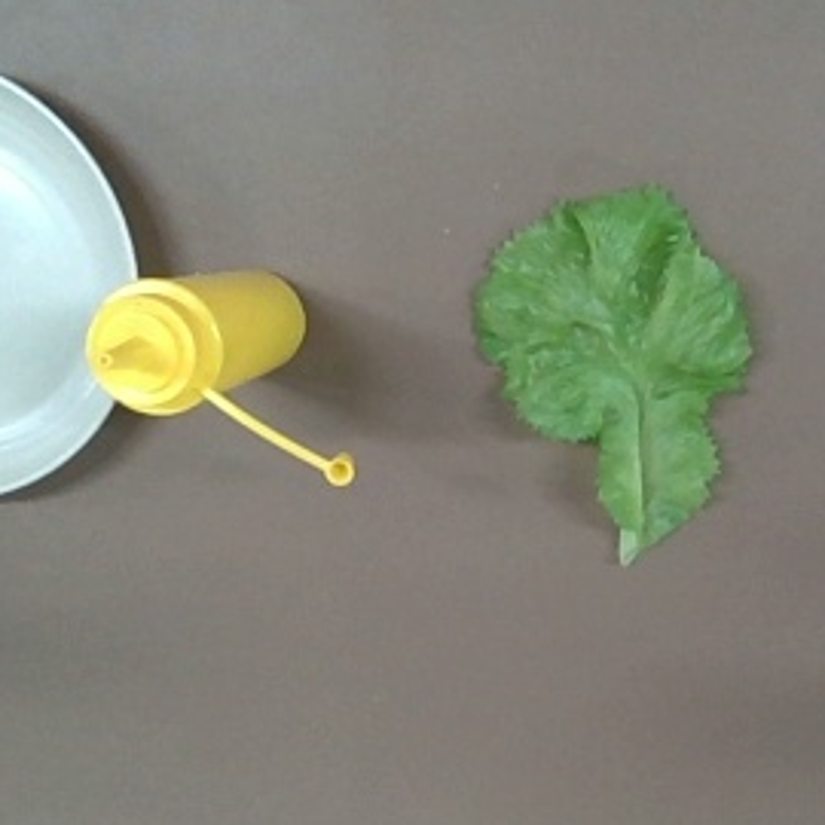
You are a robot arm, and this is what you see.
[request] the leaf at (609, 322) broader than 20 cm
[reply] No.
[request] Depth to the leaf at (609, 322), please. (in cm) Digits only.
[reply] 52.6
